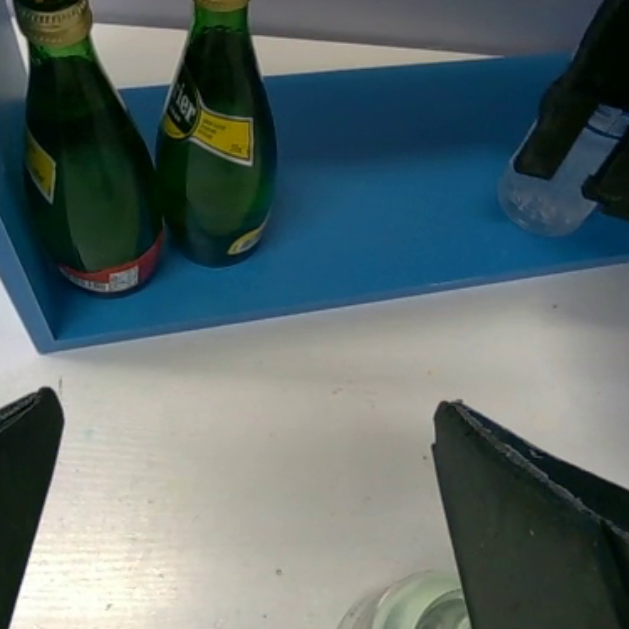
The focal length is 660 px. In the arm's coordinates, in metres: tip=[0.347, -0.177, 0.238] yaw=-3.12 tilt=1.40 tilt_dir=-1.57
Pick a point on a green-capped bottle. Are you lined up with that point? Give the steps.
Green-capped bottle: at (215, 133)
Going straight down, the gripper lands at: (206, 578)
Gap right in the picture ~ -0.013 m
Gap up in the picture ~ 0.187 m
Picture right, in the arm's axes = (cos(yaw), sin(yaw)) = (cos(-3.12), sin(-3.12)) = (-1.000, -0.022)
Picture up, in the arm's axes = (-sin(yaw), cos(yaw)) = (0.022, -1.000)
Move = gap right * picture right + gap up * picture up = -0.013 * (-1.000, -0.022) + 0.187 * (0.022, -1.000) = (0.017, -0.187) m
Target = tip + move = (0.347, -0.177) + (0.017, -0.187) = (0.364, -0.364) m
Distance to move = sqrt(0.017**2 + (-0.187)**2) = 0.188 m
Lined up (within 0.02 m)? 0.188 >= 0.02, so no
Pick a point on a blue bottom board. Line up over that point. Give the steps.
Blue bottom board: at (395, 153)
Going straight down, the gripper lands at: (206, 578)
Gap right in the picture ~ 0.118 m
Gap up in the picture ~ 0.298 m
Picture right, in the arm's axes = (cos(yaw), sin(yaw)) = (cos(-3.12), sin(-3.12)) = (-1.000, -0.022)
Picture up, in the arm's axes = (-sin(yaw), cos(yaw)) = (0.022, -1.000)
Move = gap right * picture right + gap up * picture up = 0.118 * (-1.000, -0.022) + 0.298 * (0.022, -1.000) = (-0.111, -0.301) m
Target = tip + move = (0.347, -0.177) + (-0.111, -0.301) = (0.236, -0.478) m
Distance to move = sqrt((-0.111)**2 + (-0.301)**2) = 0.321 m
Already lined up (within 0.02 m)? 0.321 >= 0.02, so no
